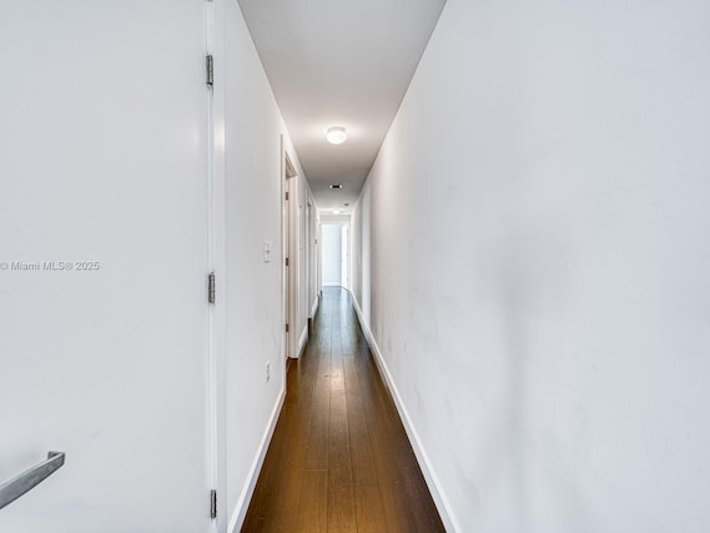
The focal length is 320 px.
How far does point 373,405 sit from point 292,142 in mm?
2679

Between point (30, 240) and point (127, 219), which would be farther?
point (127, 219)

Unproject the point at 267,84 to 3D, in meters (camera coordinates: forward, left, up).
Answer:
(2.21, 0.61, 1.26)

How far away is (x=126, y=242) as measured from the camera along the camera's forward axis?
0.72 meters

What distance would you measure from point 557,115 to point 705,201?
40 centimetres

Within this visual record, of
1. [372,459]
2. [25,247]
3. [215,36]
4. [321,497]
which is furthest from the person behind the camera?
[372,459]

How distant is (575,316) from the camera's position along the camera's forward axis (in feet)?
2.46

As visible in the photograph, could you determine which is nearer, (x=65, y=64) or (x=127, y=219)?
(x=65, y=64)

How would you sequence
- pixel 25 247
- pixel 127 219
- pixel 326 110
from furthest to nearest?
pixel 326 110, pixel 127 219, pixel 25 247

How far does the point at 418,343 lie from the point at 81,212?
184 cm

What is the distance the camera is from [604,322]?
2.21 feet

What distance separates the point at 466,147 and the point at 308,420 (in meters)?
2.16

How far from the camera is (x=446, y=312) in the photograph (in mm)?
1576

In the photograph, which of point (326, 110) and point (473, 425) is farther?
point (326, 110)

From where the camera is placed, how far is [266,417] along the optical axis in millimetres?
2117

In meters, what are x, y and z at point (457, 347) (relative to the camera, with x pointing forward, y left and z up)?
(1.42, -0.44, -0.35)

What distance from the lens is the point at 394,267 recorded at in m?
2.90

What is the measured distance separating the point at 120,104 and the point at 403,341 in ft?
7.33

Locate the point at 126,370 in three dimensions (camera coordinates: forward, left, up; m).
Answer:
(0.71, 0.53, -0.24)

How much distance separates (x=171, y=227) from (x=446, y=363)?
1.30 meters

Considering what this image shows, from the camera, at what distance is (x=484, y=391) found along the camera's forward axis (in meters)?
1.15

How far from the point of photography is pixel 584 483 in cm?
72

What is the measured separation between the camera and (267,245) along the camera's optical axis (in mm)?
2218
